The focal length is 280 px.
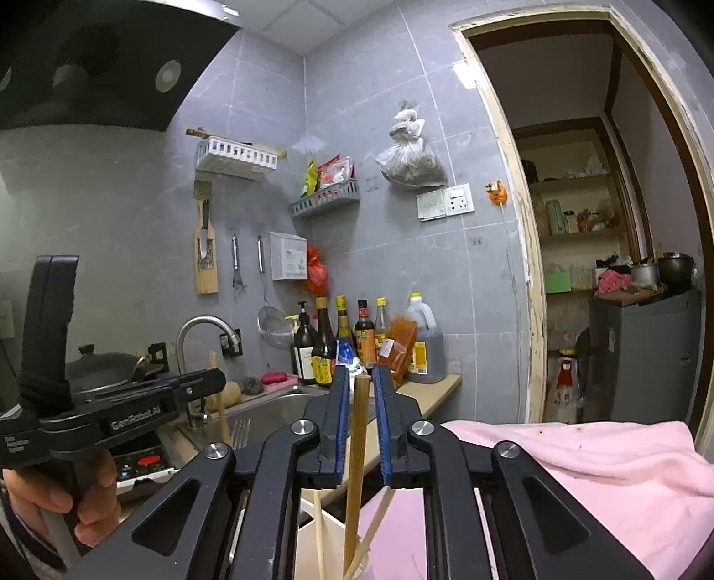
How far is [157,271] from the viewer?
0.610 meters

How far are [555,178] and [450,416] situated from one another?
1818 mm

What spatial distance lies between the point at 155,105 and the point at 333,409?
33.64 inches

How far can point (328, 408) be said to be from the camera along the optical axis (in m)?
0.093

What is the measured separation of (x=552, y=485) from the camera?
0.044 m

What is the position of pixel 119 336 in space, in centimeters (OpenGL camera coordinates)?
(-59.6, -11.0, -50.9)

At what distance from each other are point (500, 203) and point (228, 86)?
40.97 inches

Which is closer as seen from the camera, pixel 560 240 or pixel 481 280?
pixel 481 280

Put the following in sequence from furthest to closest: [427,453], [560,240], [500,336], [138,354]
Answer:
[560,240]
[500,336]
[138,354]
[427,453]

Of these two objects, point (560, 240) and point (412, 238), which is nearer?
point (412, 238)

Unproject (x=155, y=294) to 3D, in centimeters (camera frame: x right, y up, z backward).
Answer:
(-53.1, -0.6, -60.3)

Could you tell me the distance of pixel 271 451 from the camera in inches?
2.66

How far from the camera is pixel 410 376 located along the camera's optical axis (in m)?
0.747

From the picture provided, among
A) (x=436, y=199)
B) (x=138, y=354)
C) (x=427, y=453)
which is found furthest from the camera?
(x=436, y=199)

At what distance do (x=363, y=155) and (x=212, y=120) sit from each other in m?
0.560

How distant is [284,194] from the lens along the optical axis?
98.9 cm

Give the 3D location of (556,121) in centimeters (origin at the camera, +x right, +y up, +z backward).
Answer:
(141.8, 122.4, -134.2)

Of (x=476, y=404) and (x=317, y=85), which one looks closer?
(x=476, y=404)

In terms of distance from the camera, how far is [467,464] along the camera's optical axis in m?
0.060

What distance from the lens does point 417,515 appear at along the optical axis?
0.246m

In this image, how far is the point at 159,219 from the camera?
24.35 inches

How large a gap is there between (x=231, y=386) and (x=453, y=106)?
3.501 feet

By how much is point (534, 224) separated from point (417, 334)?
45.3 cm
